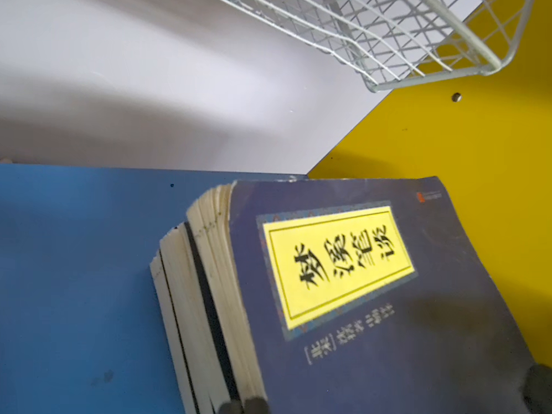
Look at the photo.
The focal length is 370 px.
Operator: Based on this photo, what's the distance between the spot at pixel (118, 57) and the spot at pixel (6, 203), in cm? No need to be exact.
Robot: About 19 centimetres
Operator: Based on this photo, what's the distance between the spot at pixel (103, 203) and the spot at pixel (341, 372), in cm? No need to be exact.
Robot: About 15 centimetres
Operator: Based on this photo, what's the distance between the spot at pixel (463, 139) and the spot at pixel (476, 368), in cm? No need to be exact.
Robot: About 14 centimetres
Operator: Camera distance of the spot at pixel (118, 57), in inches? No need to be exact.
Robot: About 12 inches
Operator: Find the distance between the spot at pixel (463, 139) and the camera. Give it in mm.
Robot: About 261 millimetres
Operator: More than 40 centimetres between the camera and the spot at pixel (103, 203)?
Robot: No
